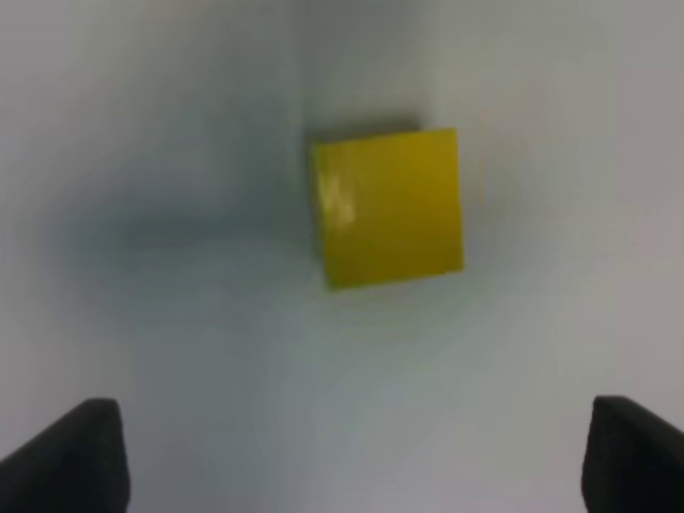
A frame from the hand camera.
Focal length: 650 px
Check whether the camera can see a yellow cube. True or false? True
i need the depth for pixel (59, 99)
I need it in centimetres. Around 19.0 centimetres.
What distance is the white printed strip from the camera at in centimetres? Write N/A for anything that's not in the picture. N/A
Pixel (528, 259) is how far from the camera in centimetres? The depth is 21.9 centimetres.
